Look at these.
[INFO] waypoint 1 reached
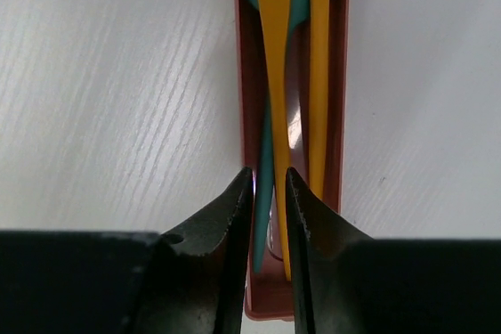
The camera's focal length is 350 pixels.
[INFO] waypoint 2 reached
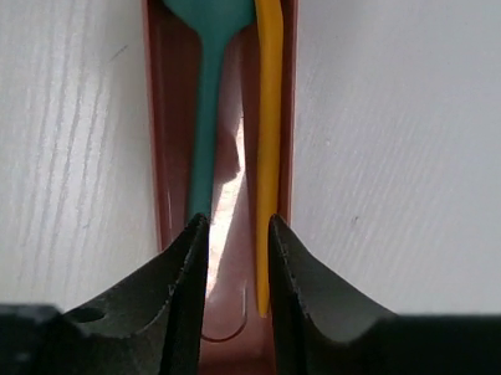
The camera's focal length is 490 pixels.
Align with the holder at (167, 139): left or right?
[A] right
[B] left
B
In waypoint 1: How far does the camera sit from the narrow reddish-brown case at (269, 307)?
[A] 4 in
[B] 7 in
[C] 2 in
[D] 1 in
B
